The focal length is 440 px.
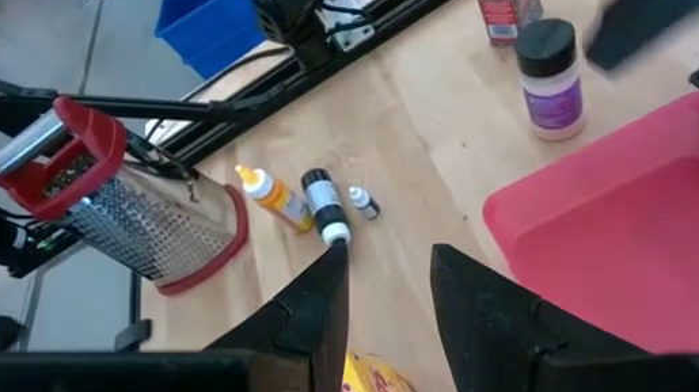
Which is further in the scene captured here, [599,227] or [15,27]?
[15,27]

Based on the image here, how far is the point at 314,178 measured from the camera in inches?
19.32

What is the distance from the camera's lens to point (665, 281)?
0.321 meters

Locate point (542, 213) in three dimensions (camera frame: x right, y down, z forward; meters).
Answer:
(0.165, 0.015, 0.376)

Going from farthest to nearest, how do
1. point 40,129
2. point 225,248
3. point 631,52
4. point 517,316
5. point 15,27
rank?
point 15,27
point 225,248
point 40,129
point 631,52
point 517,316

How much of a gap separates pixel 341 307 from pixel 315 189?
40.0 cm

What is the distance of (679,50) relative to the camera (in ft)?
1.317

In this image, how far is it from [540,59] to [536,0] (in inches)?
7.63

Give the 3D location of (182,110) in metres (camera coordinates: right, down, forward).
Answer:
(-0.229, -0.117, 0.597)

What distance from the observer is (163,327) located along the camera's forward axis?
0.534 metres

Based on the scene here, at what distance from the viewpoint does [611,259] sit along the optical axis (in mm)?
345

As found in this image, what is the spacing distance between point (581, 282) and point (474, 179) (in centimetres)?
13.6

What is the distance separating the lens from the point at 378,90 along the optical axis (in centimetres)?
56.3

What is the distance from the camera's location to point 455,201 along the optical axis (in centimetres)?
43.4

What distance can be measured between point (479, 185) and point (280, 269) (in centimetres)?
23.4

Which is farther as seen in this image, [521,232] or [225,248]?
[225,248]

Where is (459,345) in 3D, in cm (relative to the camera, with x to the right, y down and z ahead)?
(2.1, 2.9, 8.6)

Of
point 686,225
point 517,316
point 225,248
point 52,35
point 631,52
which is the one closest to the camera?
point 517,316

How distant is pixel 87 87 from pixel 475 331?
361.4 centimetres

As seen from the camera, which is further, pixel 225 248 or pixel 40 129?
pixel 225 248

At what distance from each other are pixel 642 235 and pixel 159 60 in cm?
290.7

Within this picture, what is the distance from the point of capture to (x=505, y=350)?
0.220 ft

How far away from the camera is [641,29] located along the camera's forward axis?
0.177 m
